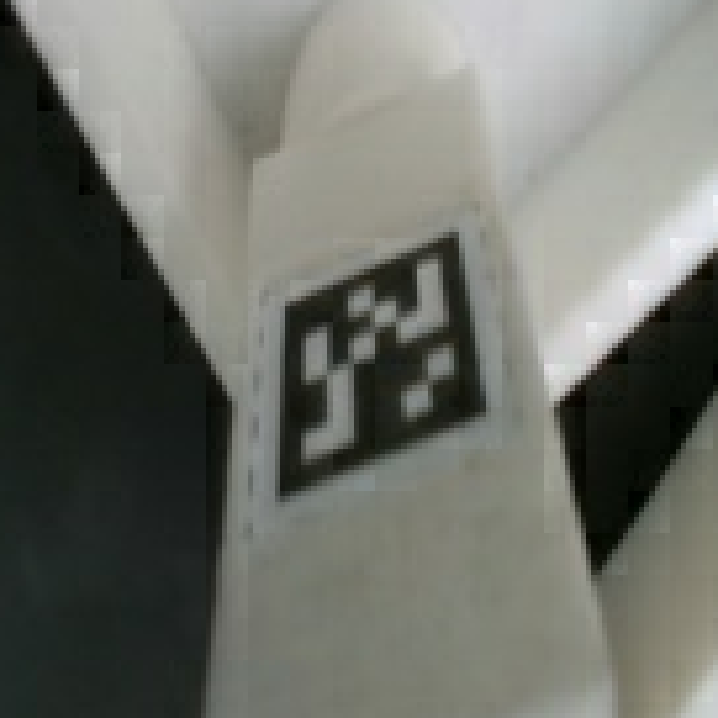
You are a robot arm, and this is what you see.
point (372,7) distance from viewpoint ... 13.7cm
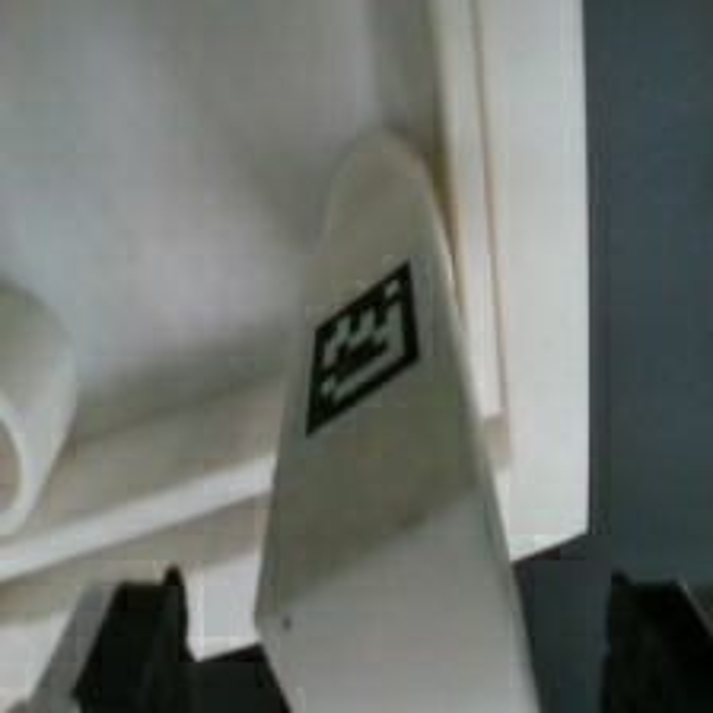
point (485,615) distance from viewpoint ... 6.4cm
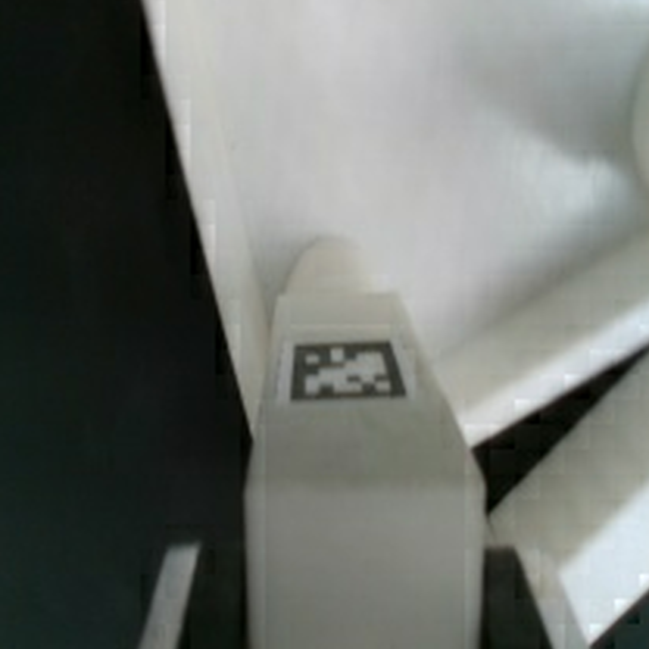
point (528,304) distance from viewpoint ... 16.0cm
